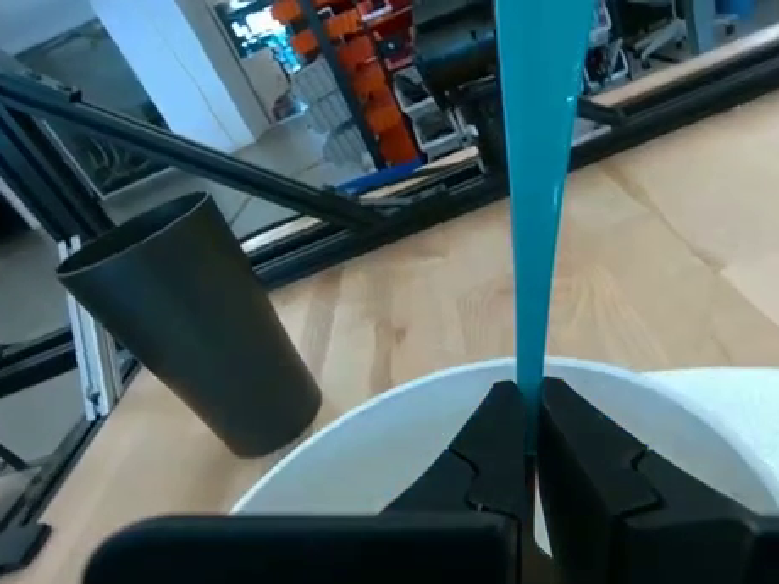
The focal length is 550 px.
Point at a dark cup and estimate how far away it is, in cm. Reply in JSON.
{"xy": [197, 339], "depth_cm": 25.5}
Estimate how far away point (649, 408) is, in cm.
15.2
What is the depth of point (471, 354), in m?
0.305
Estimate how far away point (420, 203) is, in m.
0.470
